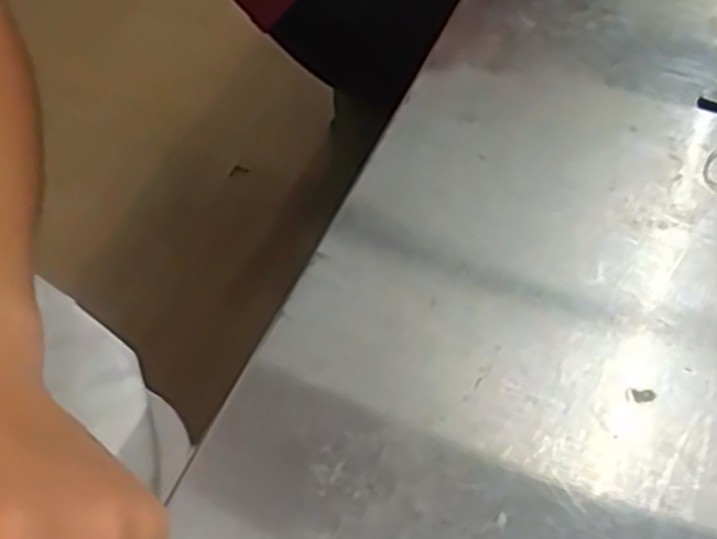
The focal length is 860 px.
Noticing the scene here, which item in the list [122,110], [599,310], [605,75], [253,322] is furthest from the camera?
[122,110]

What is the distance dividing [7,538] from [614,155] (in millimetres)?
289

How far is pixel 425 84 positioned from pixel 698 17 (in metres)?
0.15

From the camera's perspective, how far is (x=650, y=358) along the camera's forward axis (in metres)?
0.32

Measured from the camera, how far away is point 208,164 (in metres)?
1.43

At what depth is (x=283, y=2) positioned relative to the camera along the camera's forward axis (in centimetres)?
72.3

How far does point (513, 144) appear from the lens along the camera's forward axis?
1.265 feet

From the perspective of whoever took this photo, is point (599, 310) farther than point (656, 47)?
No

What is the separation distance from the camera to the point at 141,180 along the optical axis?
145.1 cm

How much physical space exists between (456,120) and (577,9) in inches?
4.27

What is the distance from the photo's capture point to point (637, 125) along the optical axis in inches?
15.21

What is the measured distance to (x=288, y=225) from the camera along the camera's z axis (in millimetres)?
1326

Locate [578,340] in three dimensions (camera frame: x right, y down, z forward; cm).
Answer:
(8.6, 2.7, 32.5)

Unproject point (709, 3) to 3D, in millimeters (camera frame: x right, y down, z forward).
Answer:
(189, -143, 449)

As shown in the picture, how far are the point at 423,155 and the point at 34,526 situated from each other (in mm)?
253

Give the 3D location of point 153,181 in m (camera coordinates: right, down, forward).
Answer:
(-0.332, -0.143, 1.442)

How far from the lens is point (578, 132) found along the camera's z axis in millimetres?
386

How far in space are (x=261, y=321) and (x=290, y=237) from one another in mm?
135

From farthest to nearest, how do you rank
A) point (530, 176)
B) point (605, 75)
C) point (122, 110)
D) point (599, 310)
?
point (122, 110) > point (605, 75) > point (530, 176) > point (599, 310)

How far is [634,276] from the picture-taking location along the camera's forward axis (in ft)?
1.11

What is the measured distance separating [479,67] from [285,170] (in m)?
0.95

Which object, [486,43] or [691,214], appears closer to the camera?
[691,214]

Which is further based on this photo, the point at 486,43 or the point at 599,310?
the point at 486,43
